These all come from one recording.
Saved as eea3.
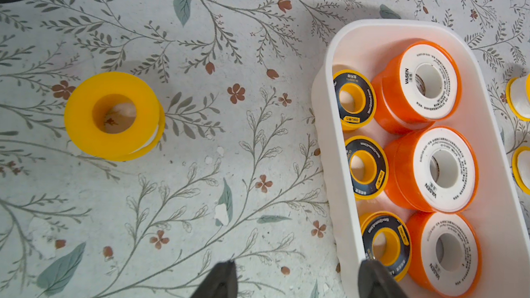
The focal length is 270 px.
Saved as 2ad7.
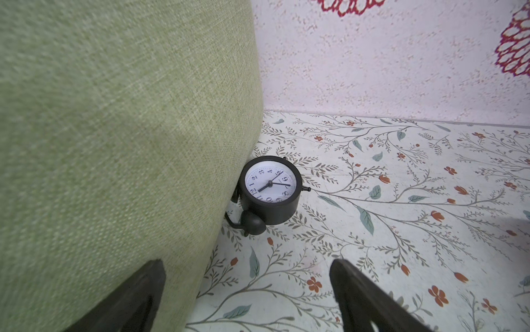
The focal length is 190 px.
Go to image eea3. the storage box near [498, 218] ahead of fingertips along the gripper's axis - 0.125 m
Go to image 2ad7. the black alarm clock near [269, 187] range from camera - 0.258 m
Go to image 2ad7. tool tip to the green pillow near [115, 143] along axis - 0.015 m
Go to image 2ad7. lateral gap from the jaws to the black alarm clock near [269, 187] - right by 0.024 m
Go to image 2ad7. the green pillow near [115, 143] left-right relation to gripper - left
